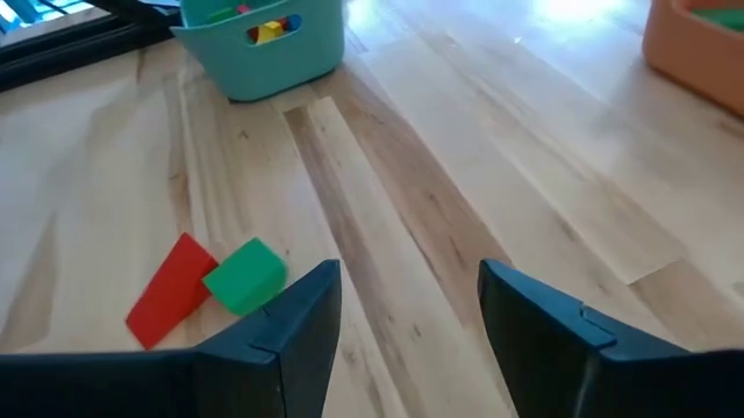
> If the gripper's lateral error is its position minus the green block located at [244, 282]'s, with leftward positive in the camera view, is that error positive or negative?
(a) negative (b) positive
(a) negative
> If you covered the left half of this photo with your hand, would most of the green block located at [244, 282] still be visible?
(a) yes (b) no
(b) no
